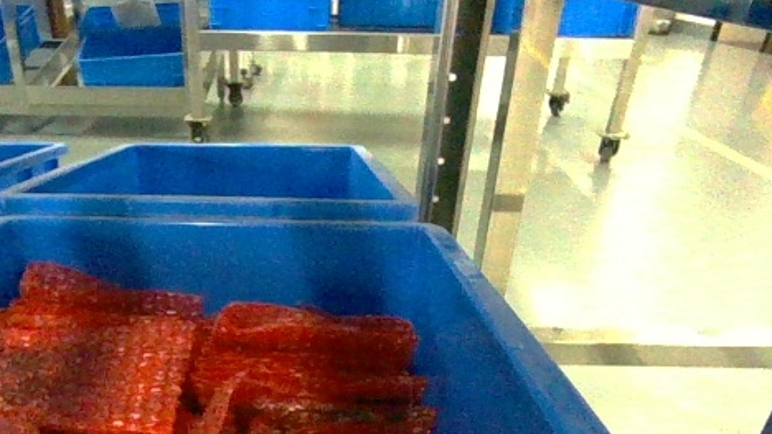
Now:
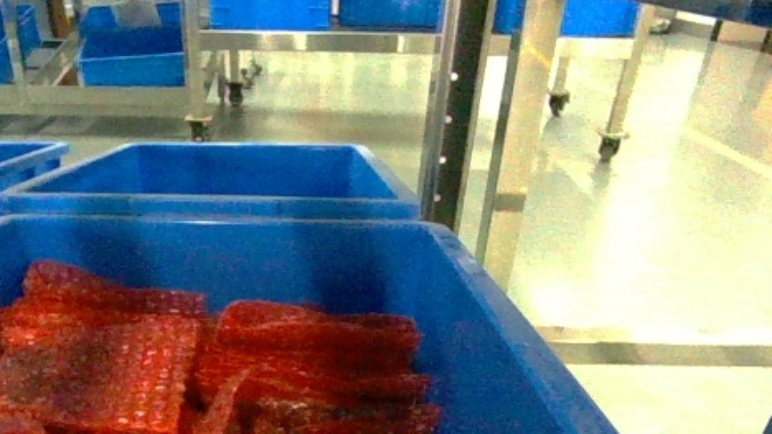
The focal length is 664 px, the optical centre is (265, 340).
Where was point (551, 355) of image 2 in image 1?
[546, 357]
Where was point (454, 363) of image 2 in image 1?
[450, 366]
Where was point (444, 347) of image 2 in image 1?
[441, 349]
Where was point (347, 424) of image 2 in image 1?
[343, 427]
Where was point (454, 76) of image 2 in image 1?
[452, 77]
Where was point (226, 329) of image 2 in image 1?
[223, 331]
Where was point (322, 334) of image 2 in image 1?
[319, 336]
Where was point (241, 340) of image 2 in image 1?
[237, 342]
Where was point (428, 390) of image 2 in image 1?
[424, 392]
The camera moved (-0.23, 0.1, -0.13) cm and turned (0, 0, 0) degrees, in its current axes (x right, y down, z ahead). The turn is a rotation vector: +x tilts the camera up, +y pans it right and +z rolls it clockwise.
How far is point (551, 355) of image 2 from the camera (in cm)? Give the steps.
Match in image 1: (546, 357)
Lens distortion: small
Corrected for the turn = (546, 357) rotated by (0, 0, 0) degrees = (546, 357)
Parallax in x = 546 - 551 = -5 px, too small to triangulate
Estimated depth ≈ 27.6 cm
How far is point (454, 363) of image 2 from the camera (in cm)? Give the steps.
Match in image 1: (450, 366)
Lens distortion: small
Corrected for the turn = (450, 366) rotated by (0, 0, 0) degrees = (450, 366)
Parallax in x = 450 - 454 = -4 px, too small to triangulate
Estimated depth ≈ 37.0 cm
